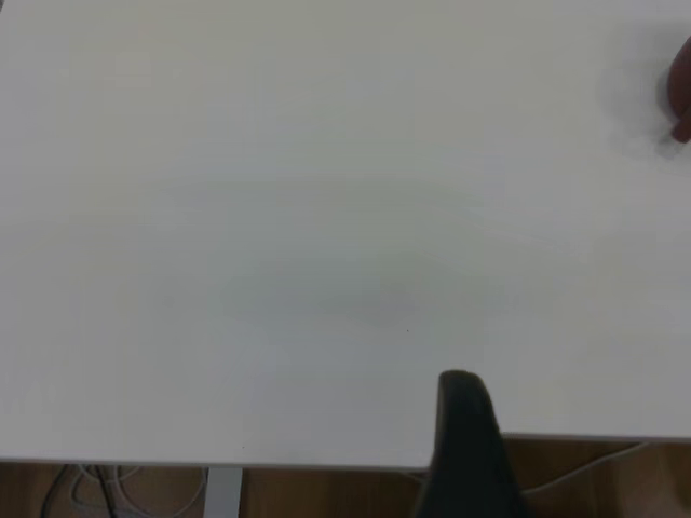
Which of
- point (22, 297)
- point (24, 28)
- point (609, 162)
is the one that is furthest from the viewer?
point (24, 28)

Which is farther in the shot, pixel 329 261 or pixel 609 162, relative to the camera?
pixel 609 162

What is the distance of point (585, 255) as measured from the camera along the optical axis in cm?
50.9

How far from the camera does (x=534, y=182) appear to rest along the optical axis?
0.535 m

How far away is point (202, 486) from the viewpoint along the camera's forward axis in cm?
113.4

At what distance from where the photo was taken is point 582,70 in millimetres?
583

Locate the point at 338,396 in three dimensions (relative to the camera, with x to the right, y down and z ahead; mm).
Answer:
(-10, 90, 460)

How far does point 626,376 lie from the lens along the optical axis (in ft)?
1.544

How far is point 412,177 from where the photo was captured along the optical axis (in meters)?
0.535

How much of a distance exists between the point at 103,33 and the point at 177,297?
0.266m

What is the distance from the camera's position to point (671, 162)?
1.790 ft

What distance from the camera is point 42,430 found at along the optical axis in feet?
1.470

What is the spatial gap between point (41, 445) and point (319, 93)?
34.4 centimetres

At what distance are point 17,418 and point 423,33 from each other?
1.477 ft

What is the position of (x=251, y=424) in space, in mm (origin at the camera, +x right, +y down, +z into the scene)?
(-69, 108, 451)

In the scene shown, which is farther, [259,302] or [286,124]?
[286,124]

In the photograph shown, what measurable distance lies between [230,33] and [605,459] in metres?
0.996
